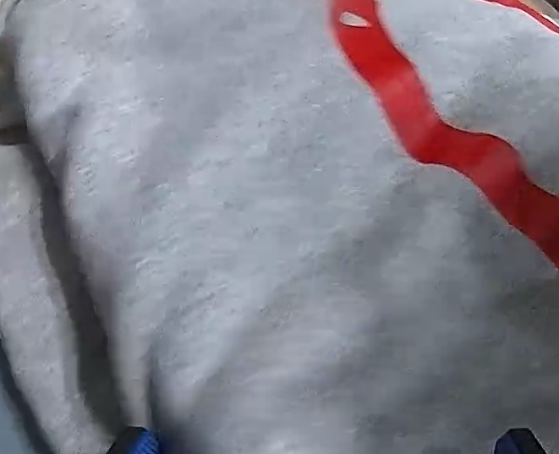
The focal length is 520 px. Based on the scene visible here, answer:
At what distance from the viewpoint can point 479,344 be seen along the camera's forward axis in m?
0.128

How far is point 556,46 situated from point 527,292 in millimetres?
118

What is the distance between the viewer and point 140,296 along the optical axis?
5.07 inches

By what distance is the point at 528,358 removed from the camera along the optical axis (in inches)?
4.96

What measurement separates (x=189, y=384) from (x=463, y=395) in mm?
68

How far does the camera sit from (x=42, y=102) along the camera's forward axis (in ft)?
0.554

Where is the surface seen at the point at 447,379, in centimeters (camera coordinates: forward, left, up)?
(12.2, -4.2, -3.8)

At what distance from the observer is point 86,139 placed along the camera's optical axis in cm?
15.7

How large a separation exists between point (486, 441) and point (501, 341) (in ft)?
0.092

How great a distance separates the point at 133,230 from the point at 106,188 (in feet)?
0.062

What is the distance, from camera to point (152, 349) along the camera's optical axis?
12.2 centimetres

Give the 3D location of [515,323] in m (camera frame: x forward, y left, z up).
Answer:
(0.131, -0.065, -0.026)

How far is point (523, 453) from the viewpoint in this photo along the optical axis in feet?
0.294

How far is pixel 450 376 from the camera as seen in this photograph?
0.403 ft

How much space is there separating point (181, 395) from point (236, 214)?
0.053 m

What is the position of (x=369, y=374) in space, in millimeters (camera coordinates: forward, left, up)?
(121, -22, -35)

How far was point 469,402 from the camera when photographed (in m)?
0.120
